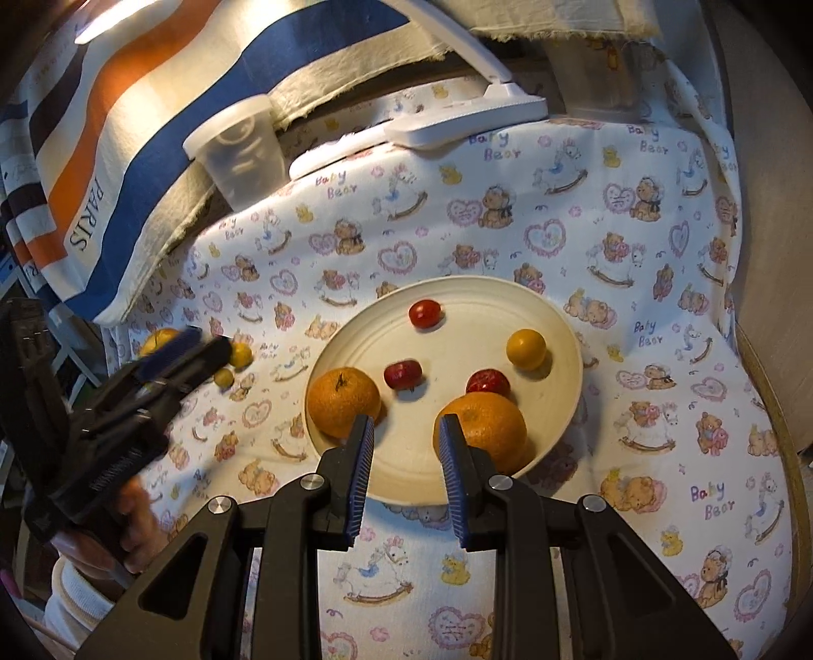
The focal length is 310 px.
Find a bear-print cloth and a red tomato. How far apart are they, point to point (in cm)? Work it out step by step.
Bear-print cloth: pixel (635, 406), depth ≈ 16.8 cm
Red tomato: pixel (425, 314), depth ≈ 25.7 cm
Gap across the image ≈ 15.7 cm
Depth gap = 25.7 - 16.8 = 8.9 cm
Distance = √(gap across the image² + depth gap²) = √(15.7² + 8.9²) = 18.0 cm
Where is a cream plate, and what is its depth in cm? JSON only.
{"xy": [564, 325], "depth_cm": 19.3}
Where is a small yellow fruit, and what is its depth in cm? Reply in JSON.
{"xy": [526, 348], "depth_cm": 19.1}
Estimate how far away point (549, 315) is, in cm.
20.8
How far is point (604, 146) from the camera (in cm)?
16.5
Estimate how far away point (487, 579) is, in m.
0.121
